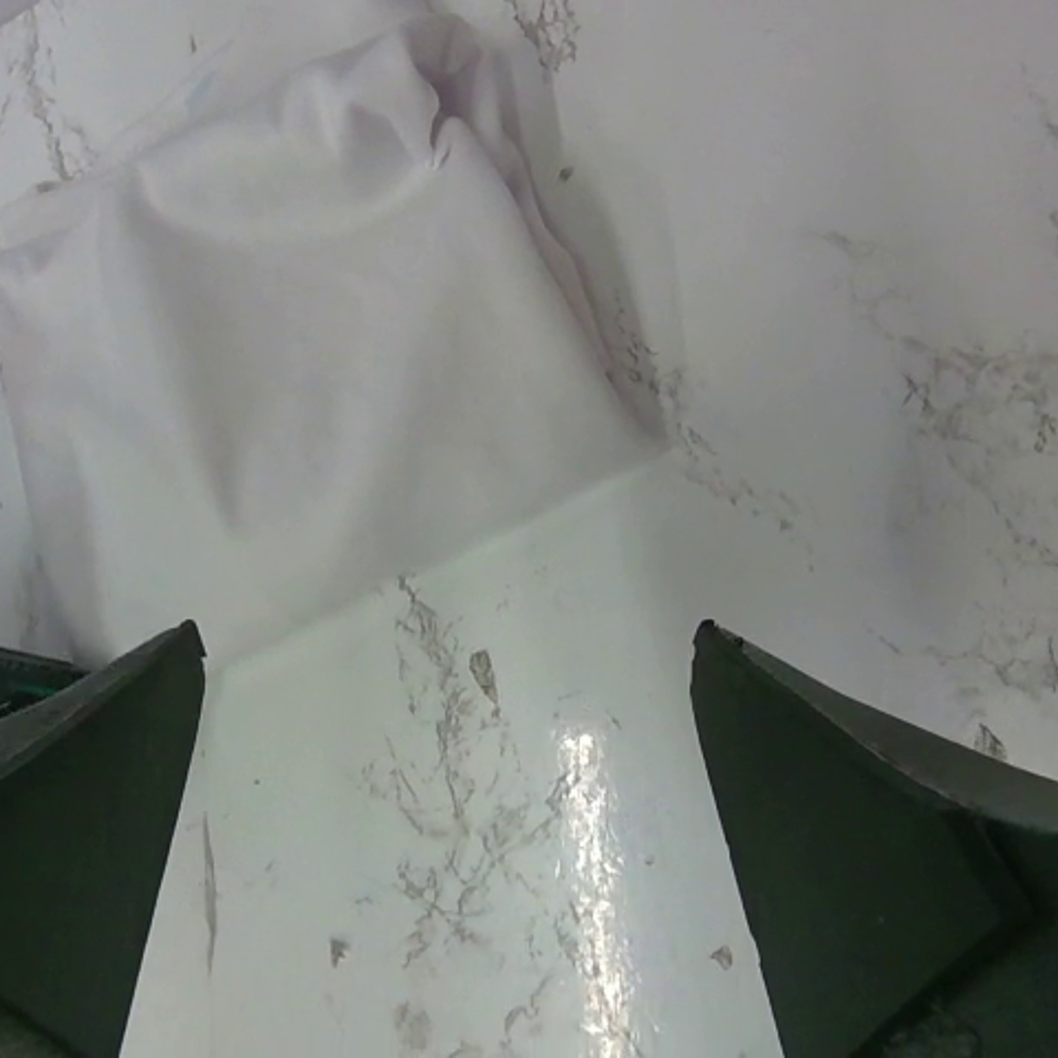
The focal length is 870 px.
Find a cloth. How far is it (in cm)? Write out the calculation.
Pixel: (300, 358)
Edges: (188, 121), (377, 582)
Apparent span = sqrt((377 - 188)^2 + (582 - 121)^2) = 498 px
True span: about 15.8 cm
Distance = focal length * true span / apparent span = 870 * 15.8 / 498 = 27.6 cm
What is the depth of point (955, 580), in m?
0.20
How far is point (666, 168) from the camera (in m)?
0.24
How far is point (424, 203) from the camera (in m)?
0.24
